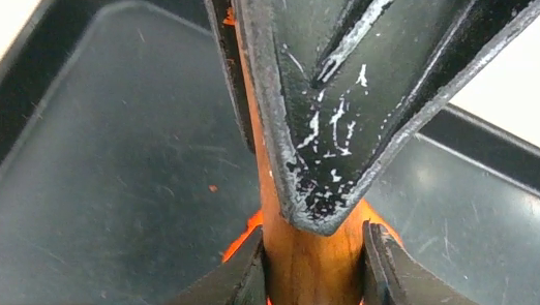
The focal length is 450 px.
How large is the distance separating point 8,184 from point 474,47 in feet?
0.755

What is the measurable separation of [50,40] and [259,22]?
20.4cm

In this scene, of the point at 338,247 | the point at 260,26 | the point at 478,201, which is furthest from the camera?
the point at 478,201

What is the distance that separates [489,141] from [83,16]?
23.5cm

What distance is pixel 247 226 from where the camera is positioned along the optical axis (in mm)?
237

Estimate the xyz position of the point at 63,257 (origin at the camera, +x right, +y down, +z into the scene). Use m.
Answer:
(-0.100, 0.052, 0.228)

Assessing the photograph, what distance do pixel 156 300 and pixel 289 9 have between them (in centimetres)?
19.0

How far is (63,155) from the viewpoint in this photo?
24.0 centimetres

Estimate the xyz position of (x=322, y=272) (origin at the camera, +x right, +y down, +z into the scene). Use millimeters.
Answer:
(14, 32, 116)

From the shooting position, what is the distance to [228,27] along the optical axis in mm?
111

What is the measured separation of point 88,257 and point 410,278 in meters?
0.183

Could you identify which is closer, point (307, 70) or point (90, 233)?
point (307, 70)

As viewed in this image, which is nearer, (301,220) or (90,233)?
(301,220)

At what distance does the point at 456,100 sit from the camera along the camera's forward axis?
0.269 metres

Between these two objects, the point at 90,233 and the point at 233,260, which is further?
the point at 90,233

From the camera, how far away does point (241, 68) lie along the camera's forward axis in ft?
0.377

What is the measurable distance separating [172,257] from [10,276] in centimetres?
7.4

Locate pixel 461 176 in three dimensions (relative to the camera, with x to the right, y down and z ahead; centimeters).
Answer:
(11.6, 1.4, 25.7)

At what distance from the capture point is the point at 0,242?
0.747 feet

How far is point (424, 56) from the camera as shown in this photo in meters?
0.084

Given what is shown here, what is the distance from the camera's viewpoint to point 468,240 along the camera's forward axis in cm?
24.8

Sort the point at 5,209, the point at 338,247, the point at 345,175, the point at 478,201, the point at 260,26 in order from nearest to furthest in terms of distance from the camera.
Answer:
the point at 260,26 → the point at 345,175 → the point at 338,247 → the point at 5,209 → the point at 478,201

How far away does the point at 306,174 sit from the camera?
3.51 inches
